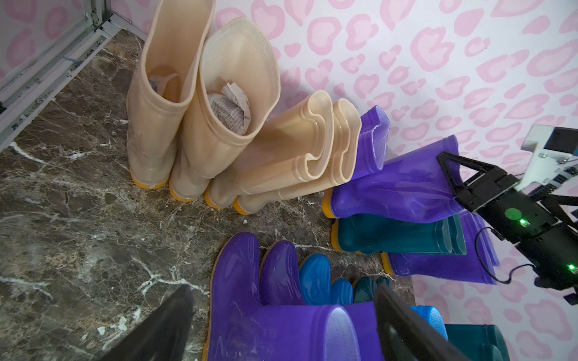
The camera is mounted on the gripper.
Ignoring left-right and up-down, how far ahead of the fingers along the gripper's pointing direction is the purple rain boot at pixel (257, 331), in metres?
Answer: 0.074 m along the approach axis.
Which way must you shift to be aligned with the purple rain boot at pixel (257, 331): left or right?
Answer: It's left for the purple rain boot at pixel (257, 331).
